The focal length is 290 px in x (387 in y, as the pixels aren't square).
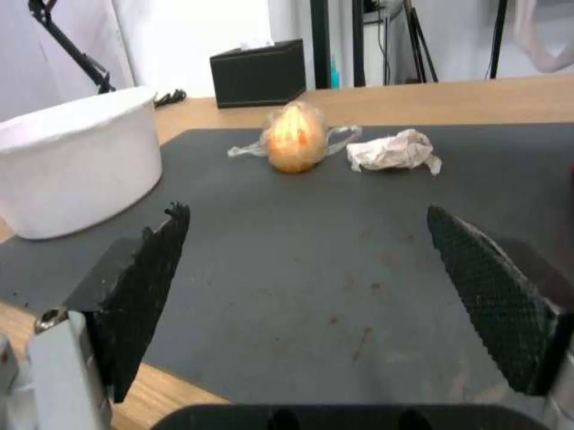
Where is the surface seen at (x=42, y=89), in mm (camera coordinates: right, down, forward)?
(-909, -346, 1072)

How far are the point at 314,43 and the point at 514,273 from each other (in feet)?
2.812

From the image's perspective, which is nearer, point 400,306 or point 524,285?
point 524,285

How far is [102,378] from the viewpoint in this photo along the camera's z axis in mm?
74

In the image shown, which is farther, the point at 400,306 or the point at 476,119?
the point at 476,119

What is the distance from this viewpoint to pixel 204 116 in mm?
716

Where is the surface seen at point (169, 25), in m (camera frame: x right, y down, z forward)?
(-0.358, -0.428, 0.877)

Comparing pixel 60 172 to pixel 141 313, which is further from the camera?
pixel 60 172

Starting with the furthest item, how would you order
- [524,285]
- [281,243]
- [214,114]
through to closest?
[214,114]
[281,243]
[524,285]

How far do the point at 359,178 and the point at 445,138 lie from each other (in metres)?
0.144

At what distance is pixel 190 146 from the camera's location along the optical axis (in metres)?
0.535

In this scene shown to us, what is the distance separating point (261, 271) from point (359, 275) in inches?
3.16

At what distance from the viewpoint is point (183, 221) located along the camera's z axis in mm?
120

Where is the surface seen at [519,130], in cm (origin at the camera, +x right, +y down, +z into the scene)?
(30.1, -8.2, 37.7)

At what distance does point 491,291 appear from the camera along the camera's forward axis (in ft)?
0.290

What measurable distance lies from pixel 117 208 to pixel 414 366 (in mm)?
348

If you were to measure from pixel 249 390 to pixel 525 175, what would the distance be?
0.309 metres

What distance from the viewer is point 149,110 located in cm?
38.5

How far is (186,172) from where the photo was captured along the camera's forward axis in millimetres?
445

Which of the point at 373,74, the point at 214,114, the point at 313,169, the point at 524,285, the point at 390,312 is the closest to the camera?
the point at 524,285

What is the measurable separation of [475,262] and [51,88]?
1.438 meters

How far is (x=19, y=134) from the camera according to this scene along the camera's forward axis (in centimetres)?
42.3

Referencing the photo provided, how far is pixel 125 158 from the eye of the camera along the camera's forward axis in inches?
13.87
